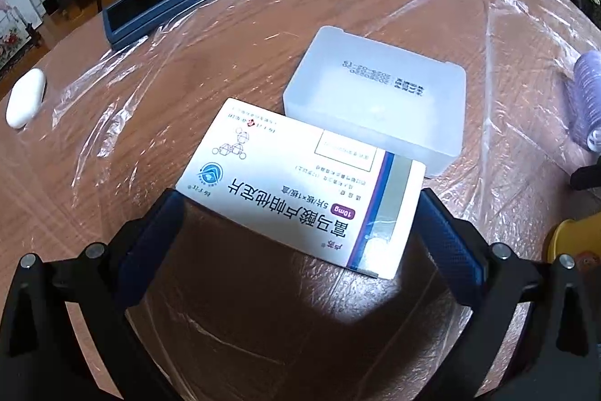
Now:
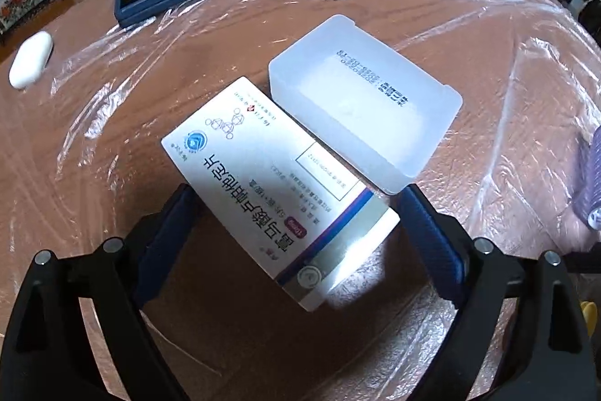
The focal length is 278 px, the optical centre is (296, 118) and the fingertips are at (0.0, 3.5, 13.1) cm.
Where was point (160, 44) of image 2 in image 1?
[158, 58]
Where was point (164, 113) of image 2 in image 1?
[176, 118]
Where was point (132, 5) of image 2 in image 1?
[123, 27]
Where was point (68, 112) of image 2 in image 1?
[75, 140]
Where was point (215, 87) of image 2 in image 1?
[221, 86]
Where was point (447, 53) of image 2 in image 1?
[425, 23]
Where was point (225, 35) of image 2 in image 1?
[219, 40]
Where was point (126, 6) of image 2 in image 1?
[117, 29]
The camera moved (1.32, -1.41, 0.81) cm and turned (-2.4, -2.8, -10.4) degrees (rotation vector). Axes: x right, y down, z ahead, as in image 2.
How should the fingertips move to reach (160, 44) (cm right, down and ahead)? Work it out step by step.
In image 1: (158, 58)
Lens distortion: noticeable, but triangulation still works here
Without the rotation = (158, 58) rotated by (2.4, 2.8, 10.4) degrees = (187, 25)
Parallax in x = 187 − 160 = 27 px
Pixels from centre = 187 − 296 = -109 px
Depth = (focal length × move right − pixels from centre × move ahead) / parallax = (278 × 1.32 − (-109) × 0.81) / 27 = (366.96 − (-88.29)) / 27 = 455.25 / 27 = 16.9 cm
Right of the camera ≈ -9.2 cm
Down from the camera ≈ -5.0 cm
Offset = (right, down, depth) − fingertips = (-9.2, -5.0, 16.9) − (0.0, 3.5, 13.1) = (-9.2, -8.5, 3.8) cm
Would the fingertips close on that exact spot? no
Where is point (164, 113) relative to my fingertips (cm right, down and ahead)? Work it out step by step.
In image 1: (176, 118)
Lens distortion: too large to triangulate
Estimated depth ≈ 13.6 cm
Right of the camera ≈ -7.0 cm
Down from the camera ≈ -0.3 cm
Offset = (right, down, depth) − fingertips = (-7.0, -0.3, 13.6) − (0.0, 3.5, 13.1) = (-7.0, -3.8, 0.5) cm
Would the fingertips close on that exact spot? no
